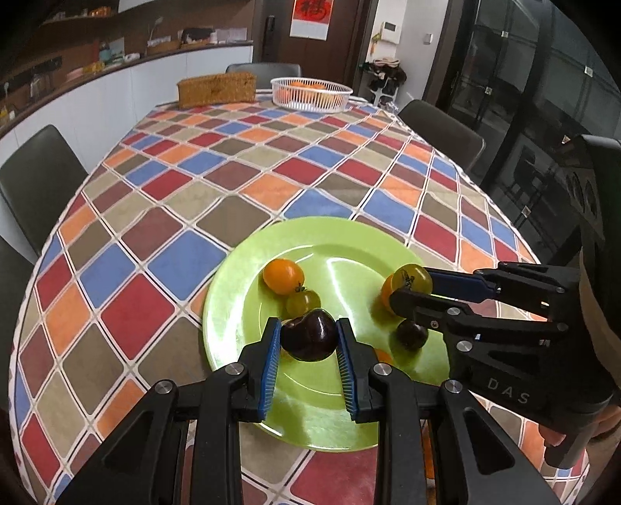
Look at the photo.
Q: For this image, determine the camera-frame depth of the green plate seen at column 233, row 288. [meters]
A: It's about 0.191 meters away.
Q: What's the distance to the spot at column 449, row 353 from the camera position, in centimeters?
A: Its depth is about 8.4 centimeters.
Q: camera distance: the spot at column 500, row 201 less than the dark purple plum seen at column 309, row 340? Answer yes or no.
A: no
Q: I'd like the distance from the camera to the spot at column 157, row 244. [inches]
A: It's 9.0 inches away.
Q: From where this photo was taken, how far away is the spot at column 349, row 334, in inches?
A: Looks like 4.0 inches.
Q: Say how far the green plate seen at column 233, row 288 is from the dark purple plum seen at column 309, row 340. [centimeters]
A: Roughly 10.9 centimeters.
